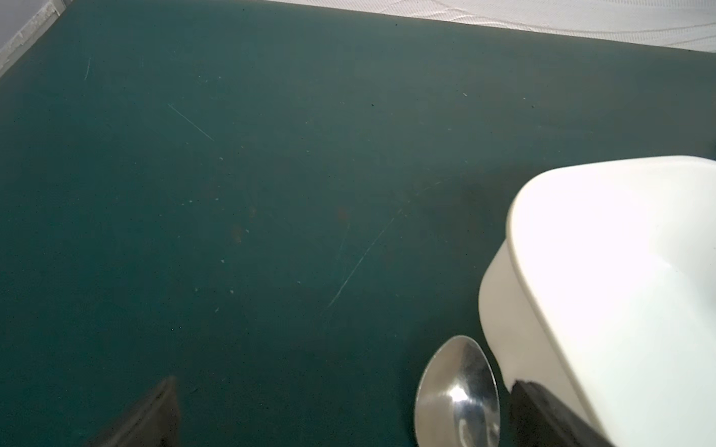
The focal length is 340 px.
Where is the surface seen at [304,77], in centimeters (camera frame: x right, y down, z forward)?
(-4.6, -11.6, 28.2)

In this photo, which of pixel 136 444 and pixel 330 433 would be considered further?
pixel 330 433

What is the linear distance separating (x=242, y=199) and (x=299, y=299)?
0.071 metres

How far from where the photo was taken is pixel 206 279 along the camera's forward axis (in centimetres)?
17.3

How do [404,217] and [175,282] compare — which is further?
[404,217]

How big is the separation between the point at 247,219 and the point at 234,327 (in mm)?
60

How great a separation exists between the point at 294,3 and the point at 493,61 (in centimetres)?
21.6

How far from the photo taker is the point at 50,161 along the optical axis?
0.203 metres

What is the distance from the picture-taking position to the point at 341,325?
0.554ft

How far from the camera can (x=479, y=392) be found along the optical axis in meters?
0.147

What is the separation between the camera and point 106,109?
234 mm

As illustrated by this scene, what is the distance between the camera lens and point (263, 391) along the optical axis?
5.85 inches

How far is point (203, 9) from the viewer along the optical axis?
32.8 centimetres

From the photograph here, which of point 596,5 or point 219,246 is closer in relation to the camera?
point 219,246

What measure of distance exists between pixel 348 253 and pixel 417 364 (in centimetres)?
6.4

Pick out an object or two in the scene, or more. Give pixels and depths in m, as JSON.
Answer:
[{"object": "box wall", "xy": [500, 314], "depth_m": 0.150}]

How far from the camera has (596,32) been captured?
1.350 ft

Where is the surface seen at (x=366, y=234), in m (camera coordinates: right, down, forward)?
(0.004, 0.006, 0.200)
